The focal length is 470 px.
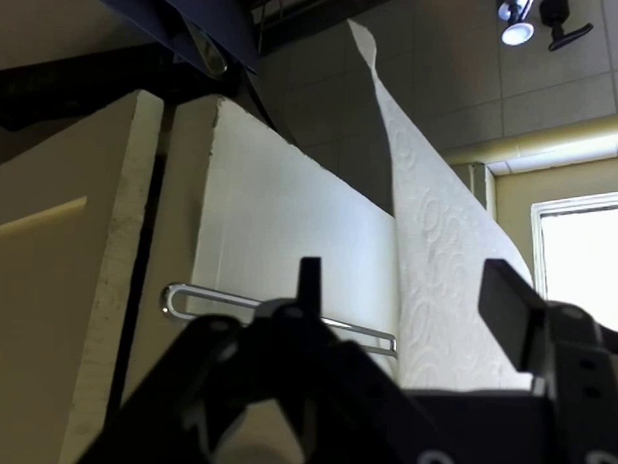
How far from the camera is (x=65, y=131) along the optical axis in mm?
394

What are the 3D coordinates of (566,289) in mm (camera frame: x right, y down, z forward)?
(294, 65, 536)

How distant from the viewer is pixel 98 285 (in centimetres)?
28.8

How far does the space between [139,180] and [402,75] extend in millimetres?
422

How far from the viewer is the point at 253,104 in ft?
2.108

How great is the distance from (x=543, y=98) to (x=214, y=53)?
14.72 inches

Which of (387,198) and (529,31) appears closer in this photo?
(529,31)

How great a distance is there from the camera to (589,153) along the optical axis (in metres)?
0.508

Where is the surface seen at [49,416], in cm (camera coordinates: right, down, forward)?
(-15.2, 10.9, 28.0)

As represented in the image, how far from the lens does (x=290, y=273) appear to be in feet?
1.200

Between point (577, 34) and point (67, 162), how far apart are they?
1.600 ft

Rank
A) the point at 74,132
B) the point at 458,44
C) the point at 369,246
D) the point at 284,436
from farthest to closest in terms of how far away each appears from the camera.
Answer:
the point at 458,44 > the point at 369,246 > the point at 74,132 > the point at 284,436

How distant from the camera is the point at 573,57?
1.660 ft

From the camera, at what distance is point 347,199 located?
0.463 metres

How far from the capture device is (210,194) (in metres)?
0.306

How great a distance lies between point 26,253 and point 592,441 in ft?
1.345

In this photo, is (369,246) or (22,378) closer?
(22,378)

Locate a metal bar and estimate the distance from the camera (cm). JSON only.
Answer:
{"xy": [234, 299], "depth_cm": 28.9}
